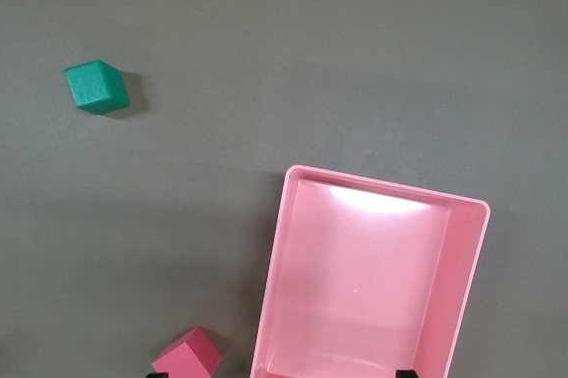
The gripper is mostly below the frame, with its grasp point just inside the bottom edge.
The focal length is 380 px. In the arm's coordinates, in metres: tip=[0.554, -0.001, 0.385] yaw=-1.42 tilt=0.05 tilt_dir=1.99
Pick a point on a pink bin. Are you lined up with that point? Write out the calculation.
Pink bin: at (464, 286)
Going straight down, the gripper lands at: (309, 245)
Error right in the image ≈ 0.188 m
Error up in the image ≈ -0.039 m
Image right, in the arm's axes = (cos(yaw), sin(yaw)) = (cos(-1.42), sin(-1.42)) = (0.150, -0.989)
Image up, in the arm's axes = (-sin(yaw), cos(yaw)) = (0.989, 0.150)
Move = error right × image right + error up × image up = 0.188 × (0.150, -0.989) + (-0.039) × (0.989, 0.150) = (-0.010, -0.192) m
Target = tip + move = (0.554, -0.001) + (-0.010, -0.192) = (0.544, -0.193) m
Distance to move = √((-0.010)² + (-0.192)²) = 0.192 m
Lined up (within 0.02 m)? 0.192 ≥ 0.02, so no
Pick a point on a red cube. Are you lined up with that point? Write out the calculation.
Red cube: at (187, 359)
Going straight down, the gripper lands at: (309, 245)
Error right in the image ≈ -0.164 m
Error up in the image ≈ -0.145 m
Image right, in the arm's axes = (cos(yaw), sin(yaw)) = (cos(-1.42), sin(-1.42)) = (0.150, -0.989)
Image up, in the arm's axes = (-sin(yaw), cos(yaw)) = (0.989, 0.150)
Move = error right × image right + error up × image up = -0.164 × (0.150, -0.989) + (-0.145) × (0.989, 0.150) = (-0.168, 0.140) m
Target = tip + move = (0.554, -0.001) + (-0.168, 0.140) = (0.386, 0.139) m
Distance to move = √((-0.168)² + 0.140²) = 0.219 m
Lined up (within 0.02 m)? 0.219 ≥ 0.02, so no
